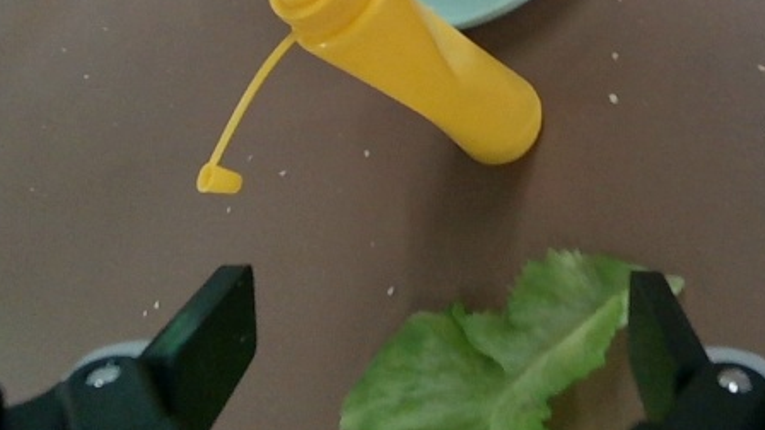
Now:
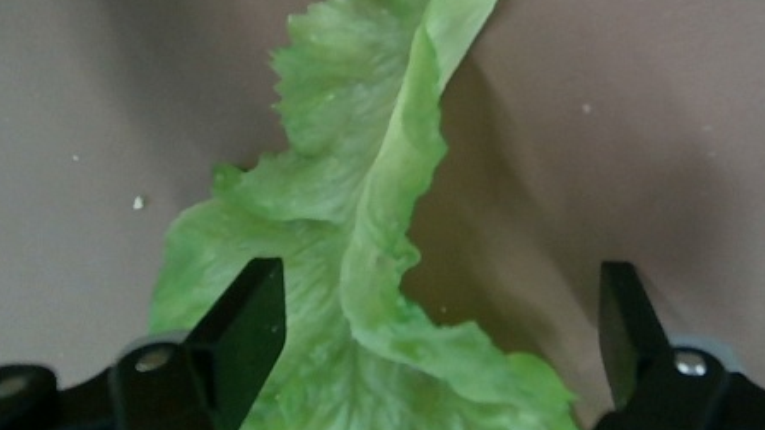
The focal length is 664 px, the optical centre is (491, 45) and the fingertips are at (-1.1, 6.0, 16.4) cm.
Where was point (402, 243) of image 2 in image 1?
[546, 401]
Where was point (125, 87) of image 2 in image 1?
[427, 225]
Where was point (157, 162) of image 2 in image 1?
[412, 275]
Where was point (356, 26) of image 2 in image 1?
[578, 274]
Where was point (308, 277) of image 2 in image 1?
[471, 391]
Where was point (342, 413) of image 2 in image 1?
out of view
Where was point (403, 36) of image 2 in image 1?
[600, 295]
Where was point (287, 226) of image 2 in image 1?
[476, 355]
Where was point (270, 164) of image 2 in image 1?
[489, 317]
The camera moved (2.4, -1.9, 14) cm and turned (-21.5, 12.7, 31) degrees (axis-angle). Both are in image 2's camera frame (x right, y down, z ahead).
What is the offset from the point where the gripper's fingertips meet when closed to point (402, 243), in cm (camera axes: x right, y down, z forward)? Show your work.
Same point in image 1: (546, 401)
Lens distortion: small
Without the rotation = (546, 401) rotated by (21.5, -12.7, -31) degrees = (499, 99)
Disparity in y = 99 - 243 = -144 px
Pixels from centre = 99 - 45 = 54 px
Depth = (focal length * move down - pixels from centre * move ahead) / disparity = (664 * (-1.9) - 54 * 14) / (-144) = (-1261.6 - 756) / (-144) = -2017.6 / (-144) = 14.0 cm
Right of the camera = (x - centre x) * depth / focal length = (402 - 491) * 14.0 / 664 = -1.9 cm
Down from the camera = (y - centre y) * depth / focal length = (243 - 45) * 14.0 / 664 = 4.2 cm
Offset = (right, down, depth) - fingertips = (-1.9, 4.2, 14.0) - (-1.1, 6.0, 16.4) = (-0.8, -1.8, -2.4) cm
Would the fingertips close on that exact spot? no
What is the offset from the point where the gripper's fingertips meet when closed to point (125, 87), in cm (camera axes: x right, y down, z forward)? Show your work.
Same point in image 1: (427, 225)
Lens distortion: small
Without the rotation = (427, 225) rotated by (21.5, -12.7, -31) degrees = (321, 31)
Disparity in x = 321 - 125 = 196 px
Pixels from centre = 321 - 491 = -170 px
Depth = (focal length * move right - pixels from centre * move ahead) / disparity = (664 * 2.4 - (-170) * 14) / 196 = (1593.6 - (-2380)) / 196 = 3973.6 / 196 = 20.3 cm
Right of the camera = (x - centre x) * depth / focal length = (125 - 491) * 20.3 / 664 = -11.2 cm
Down from the camera = (y - centre y) * depth / focal length = (87 - 45) * 20.3 / 664 = 1.3 cm
Offset = (right, down, depth) - fingertips = (-11.2, 1.3, 20.3) - (-1.1, 6.0, 16.4) = (-10.1, -4.7, 3.9) cm
Would the fingertips close on that exact spot? no
